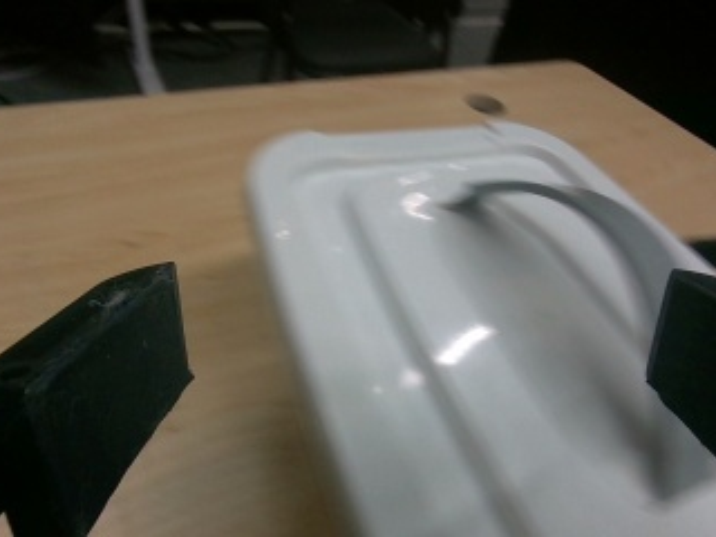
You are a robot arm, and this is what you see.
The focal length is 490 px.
Estimate how far from the lens the surface at [157, 104] is. Round it. Answer: 47 centimeters
Tell me how far into the scene the surface at [36, 215] sits, measured from the camera. Round it. Answer: 34 centimeters
Would the surface at [142, 57] be more than 300 centimeters from the camera in this shot? Answer: no
Estimate depth: the surface at [688, 307]. Round it. Answer: 8 centimeters
Camera-to-surface at [388, 32] range? Round it. Answer: 120 centimeters
What's the distance to the surface at [202, 383] from the camera position? Round it. Answer: 27 centimeters
What is the distance between the camera and the surface at [213, 484]? Round it. Answer: 24 centimeters
